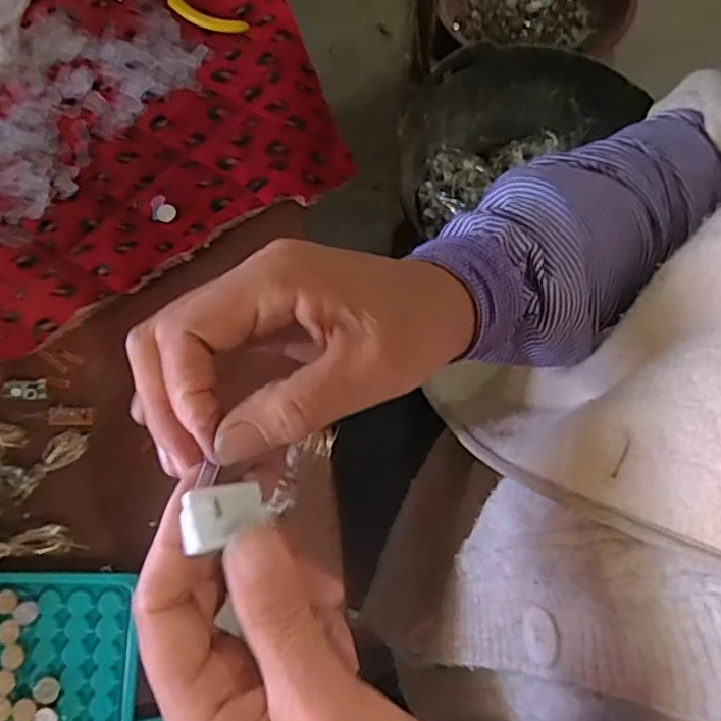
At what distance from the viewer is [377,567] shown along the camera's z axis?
44.9 cm

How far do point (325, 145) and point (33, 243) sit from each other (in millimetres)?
192

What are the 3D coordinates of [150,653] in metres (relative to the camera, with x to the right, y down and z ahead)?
(-0.069, 0.095, 0.206)

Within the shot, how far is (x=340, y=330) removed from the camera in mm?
230

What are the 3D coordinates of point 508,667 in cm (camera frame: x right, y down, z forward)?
(7.1, 14.9, 31.9)

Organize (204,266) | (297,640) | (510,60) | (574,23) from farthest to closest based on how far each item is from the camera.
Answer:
(574,23)
(510,60)
(204,266)
(297,640)

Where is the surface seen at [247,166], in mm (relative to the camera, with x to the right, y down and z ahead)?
(-71, -120, 393)

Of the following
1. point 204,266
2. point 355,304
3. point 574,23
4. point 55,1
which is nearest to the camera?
point 355,304

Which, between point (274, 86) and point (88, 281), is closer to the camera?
point (88, 281)

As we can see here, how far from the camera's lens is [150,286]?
374 mm

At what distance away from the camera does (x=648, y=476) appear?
0.25 m

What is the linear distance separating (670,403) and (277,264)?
0.15 m

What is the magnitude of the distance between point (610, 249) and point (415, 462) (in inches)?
8.68

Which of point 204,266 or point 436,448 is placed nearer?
point 204,266

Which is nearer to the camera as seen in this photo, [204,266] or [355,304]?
[355,304]

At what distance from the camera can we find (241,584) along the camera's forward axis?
20.6cm

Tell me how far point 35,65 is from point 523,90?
32.93 inches

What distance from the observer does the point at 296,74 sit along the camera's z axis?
416 mm

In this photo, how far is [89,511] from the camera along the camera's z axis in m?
0.34

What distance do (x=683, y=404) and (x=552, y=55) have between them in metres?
0.95

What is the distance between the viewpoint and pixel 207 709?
0.20m

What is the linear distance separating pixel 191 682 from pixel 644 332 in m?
0.24

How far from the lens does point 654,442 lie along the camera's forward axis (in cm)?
24.8
